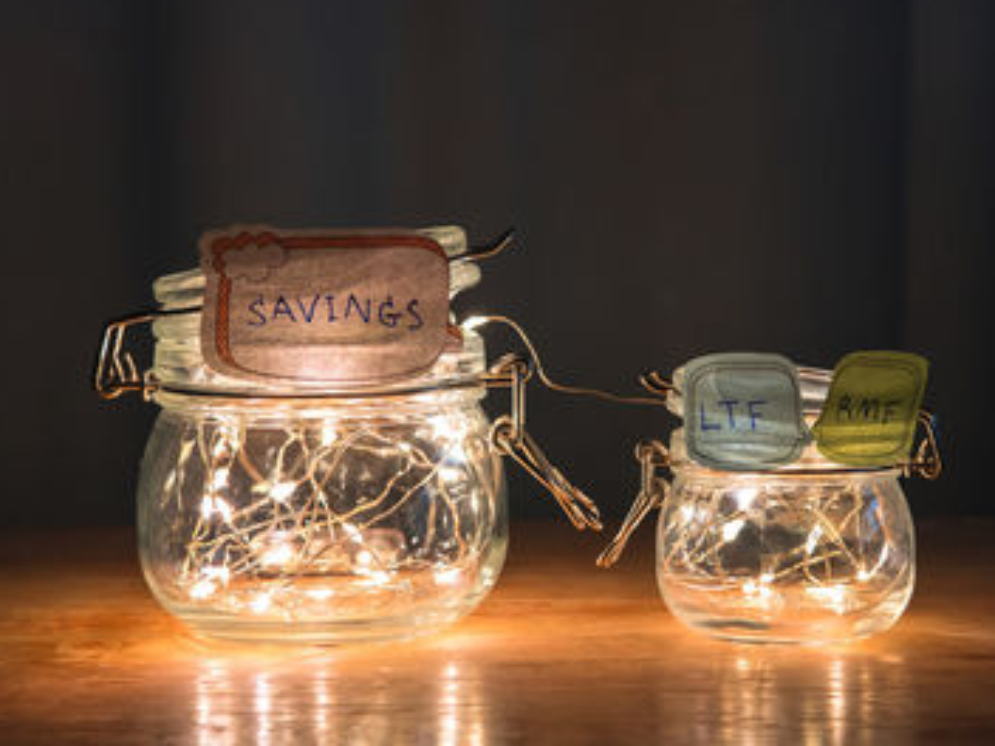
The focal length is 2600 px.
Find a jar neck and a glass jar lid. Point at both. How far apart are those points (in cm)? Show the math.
Jar neck: pixel (332, 402), depth ≈ 73.4 cm
Glass jar lid: pixel (207, 382), depth ≈ 74.1 cm
Difference in the image plane ≈ 3.7 cm
Depth difference = 74.1 - 73.4 = 0.7 cm
Straight-line distance = sqrt(difference in the image plane^2 + depth difference^2) = sqrt(3.7^2 + 0.7^2) = 3.8 cm
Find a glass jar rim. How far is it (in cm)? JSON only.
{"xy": [790, 470], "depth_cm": 73.9}
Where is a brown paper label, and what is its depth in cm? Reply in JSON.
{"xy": [323, 303], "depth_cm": 72.8}
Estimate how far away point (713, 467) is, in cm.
73.8
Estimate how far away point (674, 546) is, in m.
0.76
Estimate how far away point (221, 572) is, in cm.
74.4
